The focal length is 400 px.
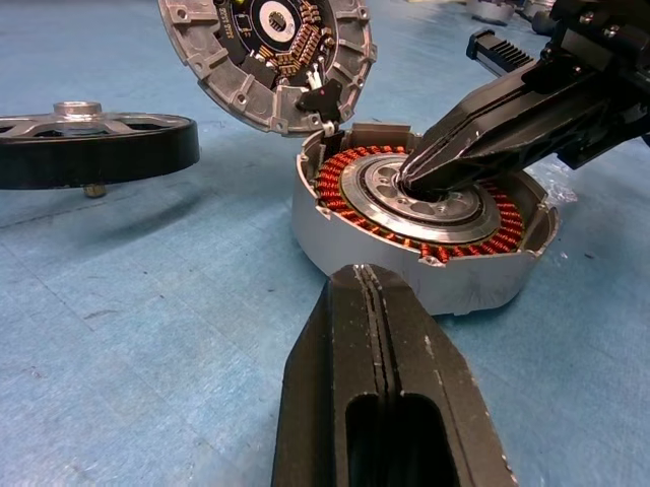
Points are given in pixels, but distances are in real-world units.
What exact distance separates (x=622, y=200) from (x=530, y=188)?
0.420 feet

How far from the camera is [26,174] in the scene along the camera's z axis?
0.376 ft

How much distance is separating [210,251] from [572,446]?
127mm

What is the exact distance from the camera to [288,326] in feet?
0.407

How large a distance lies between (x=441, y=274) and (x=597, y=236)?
0.130 metres

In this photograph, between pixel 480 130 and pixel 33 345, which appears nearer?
pixel 33 345

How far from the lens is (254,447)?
94mm

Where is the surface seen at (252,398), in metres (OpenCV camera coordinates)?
(-0.019, 0.040, 0.104)

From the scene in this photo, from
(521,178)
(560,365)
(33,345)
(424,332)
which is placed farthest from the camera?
(521,178)

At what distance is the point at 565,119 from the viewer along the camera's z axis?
0.135 metres

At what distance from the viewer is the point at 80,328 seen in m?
0.112

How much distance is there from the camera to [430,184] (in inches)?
5.60

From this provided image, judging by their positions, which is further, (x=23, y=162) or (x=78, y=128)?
(x=78, y=128)

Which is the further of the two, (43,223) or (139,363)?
(43,223)

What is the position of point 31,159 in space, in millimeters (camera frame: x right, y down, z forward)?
(-85, -25, 113)

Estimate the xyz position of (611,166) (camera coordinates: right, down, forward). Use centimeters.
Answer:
(19.8, -5.5, 26.9)

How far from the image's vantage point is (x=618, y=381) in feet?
0.414

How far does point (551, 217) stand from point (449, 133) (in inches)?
1.80

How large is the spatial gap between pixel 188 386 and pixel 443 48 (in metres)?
0.514

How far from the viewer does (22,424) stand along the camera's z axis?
90mm

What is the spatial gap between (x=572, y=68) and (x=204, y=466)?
17.2cm

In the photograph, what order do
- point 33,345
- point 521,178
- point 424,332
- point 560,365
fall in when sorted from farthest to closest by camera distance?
point 521,178
point 560,365
point 33,345
point 424,332

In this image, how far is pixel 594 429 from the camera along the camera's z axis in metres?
0.112
